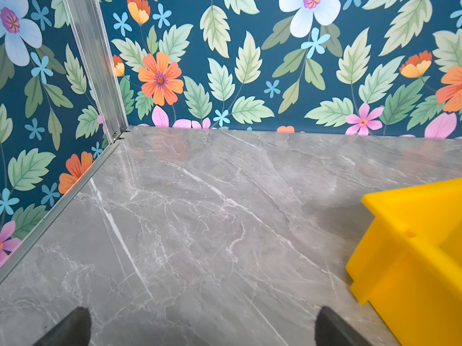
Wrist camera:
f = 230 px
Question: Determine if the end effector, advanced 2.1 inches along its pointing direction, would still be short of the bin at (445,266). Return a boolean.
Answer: false

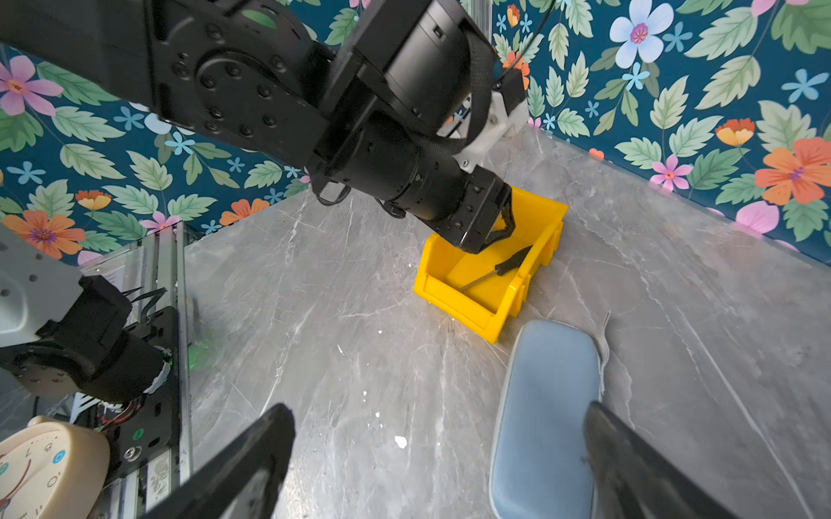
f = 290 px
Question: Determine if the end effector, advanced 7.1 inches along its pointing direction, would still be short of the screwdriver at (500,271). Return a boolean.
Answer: true

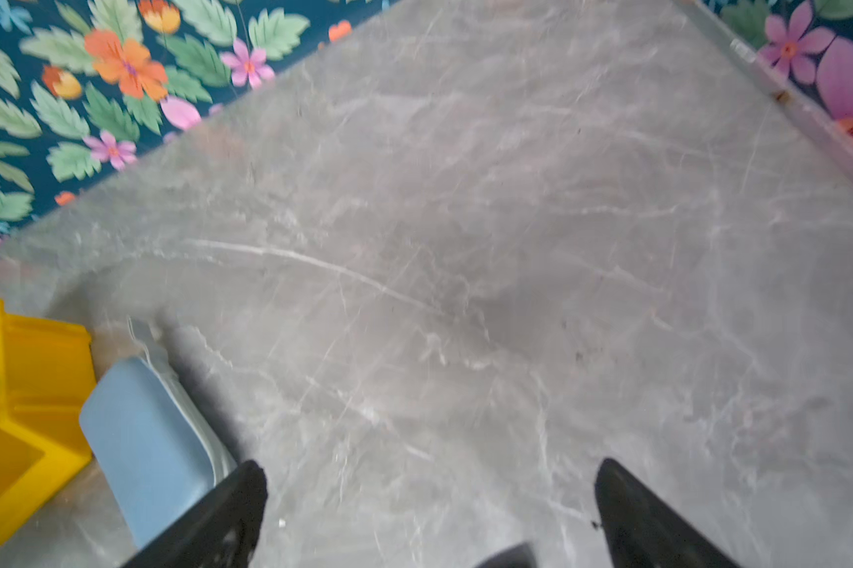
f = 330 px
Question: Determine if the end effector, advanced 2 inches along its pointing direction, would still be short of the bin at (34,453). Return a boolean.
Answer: true

